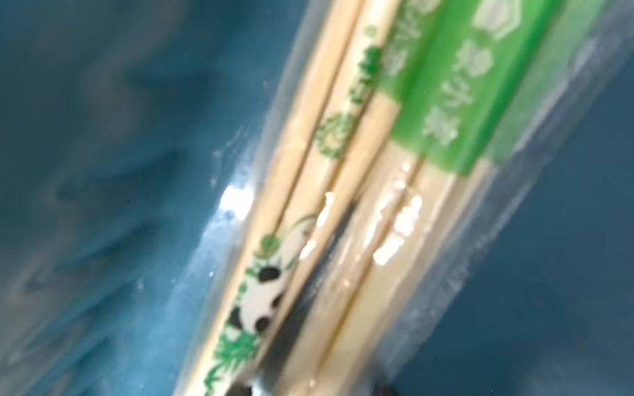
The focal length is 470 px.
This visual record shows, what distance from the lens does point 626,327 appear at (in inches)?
3.34

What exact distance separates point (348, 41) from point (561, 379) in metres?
0.070

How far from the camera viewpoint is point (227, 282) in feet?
0.300

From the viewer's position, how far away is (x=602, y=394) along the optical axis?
0.090m

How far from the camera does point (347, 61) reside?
0.070m

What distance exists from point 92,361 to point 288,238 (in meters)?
0.056

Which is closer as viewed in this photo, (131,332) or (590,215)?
(590,215)

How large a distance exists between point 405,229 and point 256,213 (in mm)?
26

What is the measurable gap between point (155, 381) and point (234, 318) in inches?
1.60

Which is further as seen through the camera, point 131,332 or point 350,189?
point 131,332

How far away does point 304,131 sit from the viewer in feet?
0.251

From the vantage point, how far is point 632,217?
78mm

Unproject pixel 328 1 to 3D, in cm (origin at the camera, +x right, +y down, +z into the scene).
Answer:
(0.2, -3.0, 7.2)

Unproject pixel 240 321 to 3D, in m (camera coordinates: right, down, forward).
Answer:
(-0.014, 0.021, 0.089)

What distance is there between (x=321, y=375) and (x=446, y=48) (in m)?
0.061

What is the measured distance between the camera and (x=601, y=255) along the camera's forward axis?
0.081m

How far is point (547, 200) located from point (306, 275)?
0.043 m

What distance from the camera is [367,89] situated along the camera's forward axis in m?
0.071

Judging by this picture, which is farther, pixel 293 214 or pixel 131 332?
pixel 131 332

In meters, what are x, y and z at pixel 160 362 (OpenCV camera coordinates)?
(-0.037, 0.035, 0.113)

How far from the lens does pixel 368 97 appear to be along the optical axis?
0.072 m
